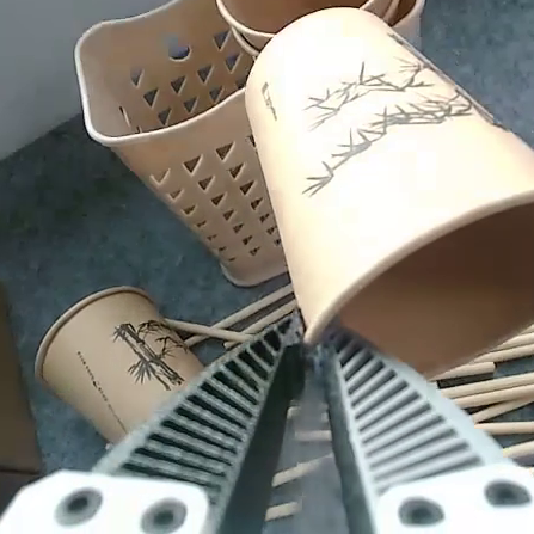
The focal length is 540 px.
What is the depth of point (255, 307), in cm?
34.0
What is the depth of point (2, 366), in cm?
34.2
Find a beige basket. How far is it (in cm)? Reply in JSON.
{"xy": [163, 73], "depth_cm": 27.8}
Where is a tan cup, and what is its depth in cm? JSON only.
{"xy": [110, 360], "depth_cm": 27.2}
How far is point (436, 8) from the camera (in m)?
0.43
